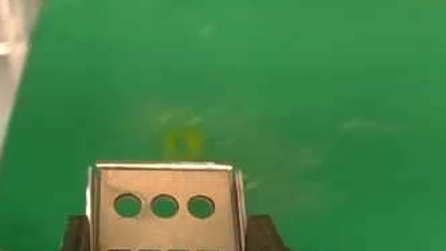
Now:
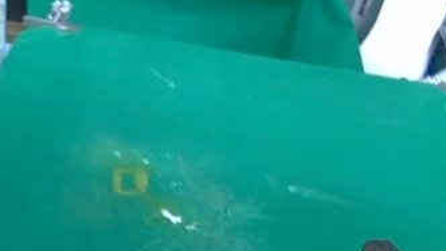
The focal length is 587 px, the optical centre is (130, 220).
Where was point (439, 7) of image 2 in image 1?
out of view
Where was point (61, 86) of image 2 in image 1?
[94, 55]
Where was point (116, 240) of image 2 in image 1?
hidden
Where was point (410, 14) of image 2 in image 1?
out of view
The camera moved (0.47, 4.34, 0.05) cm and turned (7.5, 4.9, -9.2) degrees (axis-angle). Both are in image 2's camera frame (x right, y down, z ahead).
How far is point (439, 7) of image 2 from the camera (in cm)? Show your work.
In image 1: out of view, so can't triangulate
Depth by eye ≈ 167.3 cm
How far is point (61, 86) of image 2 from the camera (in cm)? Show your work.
In image 1: (94, 55)
Lens distortion: small
With the camera's turn undone = (94, 55) rotated by (-7.5, -4.9, 9.2) degrees = (65, 127)
Disparity in y = 127 − 86 = 41 px
Pixels from centre = 127 − 220 = -93 px
Depth = (focal length × move down − pixels from centre × move ahead) ÷ disparity = (587 × 4.34 − (-93) × 0.05) ÷ 41 = (2547.58 − (-4.65)) ÷ 41 = 2552.23 ÷ 41 = 62.2 cm
